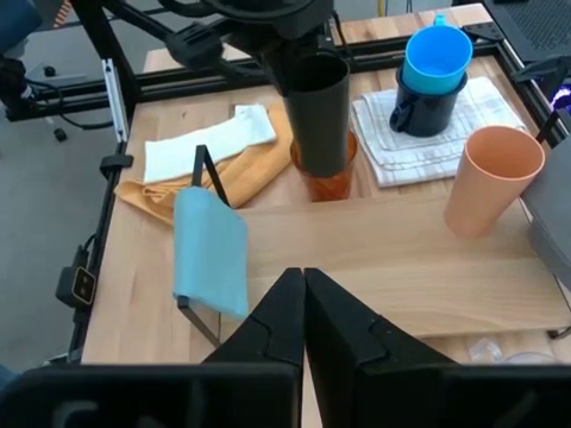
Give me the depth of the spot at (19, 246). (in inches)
about 65.6 in

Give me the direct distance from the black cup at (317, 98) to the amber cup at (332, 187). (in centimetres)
about 17.5 cm

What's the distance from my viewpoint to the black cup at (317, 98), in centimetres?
about 39.4 cm

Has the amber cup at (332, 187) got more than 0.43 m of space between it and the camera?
yes

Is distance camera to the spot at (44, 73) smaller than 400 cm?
yes

